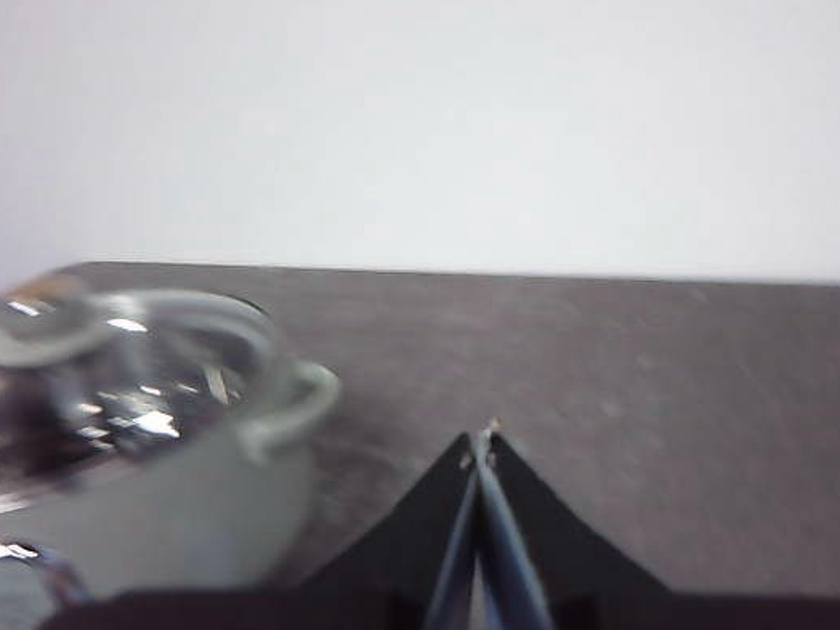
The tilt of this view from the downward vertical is 65°.
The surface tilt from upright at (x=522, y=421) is 90°.
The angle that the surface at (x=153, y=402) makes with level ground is 76°.
